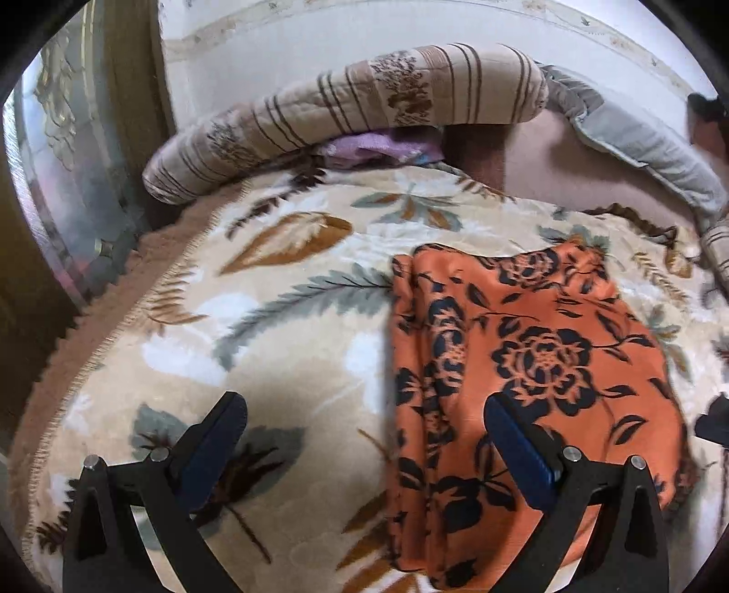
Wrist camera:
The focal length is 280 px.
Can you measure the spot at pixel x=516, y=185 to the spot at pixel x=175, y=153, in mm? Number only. 633
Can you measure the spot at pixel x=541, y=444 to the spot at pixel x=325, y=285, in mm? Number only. 222
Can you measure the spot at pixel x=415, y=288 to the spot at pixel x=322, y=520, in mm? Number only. 167
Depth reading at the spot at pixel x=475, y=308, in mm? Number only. 184
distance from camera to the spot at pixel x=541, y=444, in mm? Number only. 67
